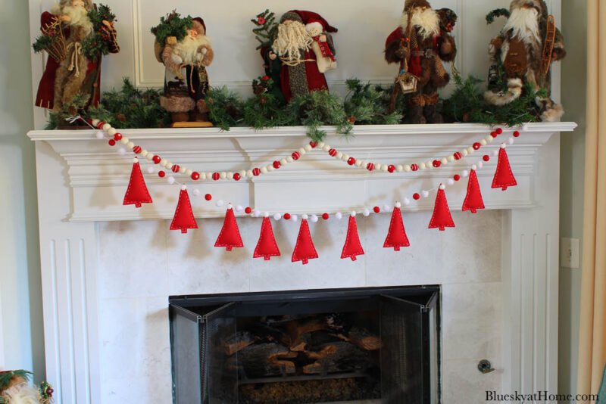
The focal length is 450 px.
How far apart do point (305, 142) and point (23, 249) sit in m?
1.08

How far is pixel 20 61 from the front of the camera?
62.3 inches

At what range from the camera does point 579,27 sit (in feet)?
5.47

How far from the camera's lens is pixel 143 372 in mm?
1684

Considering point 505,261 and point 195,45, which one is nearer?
point 195,45

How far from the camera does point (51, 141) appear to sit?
1.43 metres

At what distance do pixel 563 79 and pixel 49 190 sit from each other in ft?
6.33

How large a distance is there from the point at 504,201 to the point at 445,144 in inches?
12.6

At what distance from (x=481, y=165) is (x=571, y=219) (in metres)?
0.48

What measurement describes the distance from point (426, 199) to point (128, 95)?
3.62ft

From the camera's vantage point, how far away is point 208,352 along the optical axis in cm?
164

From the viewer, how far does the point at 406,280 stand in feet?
5.77

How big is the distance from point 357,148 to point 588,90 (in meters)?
0.82

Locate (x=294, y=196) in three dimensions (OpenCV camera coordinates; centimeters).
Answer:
(-3, -2, 158)

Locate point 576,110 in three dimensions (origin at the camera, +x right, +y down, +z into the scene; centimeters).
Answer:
(103, -34, 169)

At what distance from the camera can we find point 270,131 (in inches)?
56.8

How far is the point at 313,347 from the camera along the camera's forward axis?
1923 mm

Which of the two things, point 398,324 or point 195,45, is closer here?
point 195,45

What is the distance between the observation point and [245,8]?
1.64m

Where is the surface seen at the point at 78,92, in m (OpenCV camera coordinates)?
(-0.72, -0.35, 1.44)
